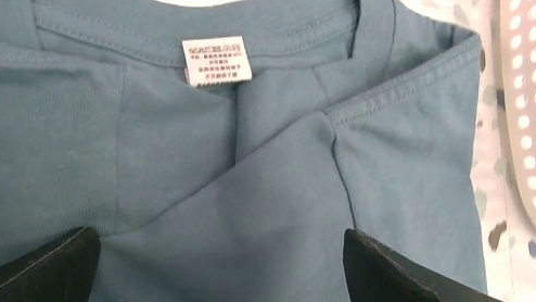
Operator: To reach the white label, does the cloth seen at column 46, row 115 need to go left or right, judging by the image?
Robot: right
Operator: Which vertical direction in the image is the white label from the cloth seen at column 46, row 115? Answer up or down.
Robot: up
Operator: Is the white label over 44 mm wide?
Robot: no
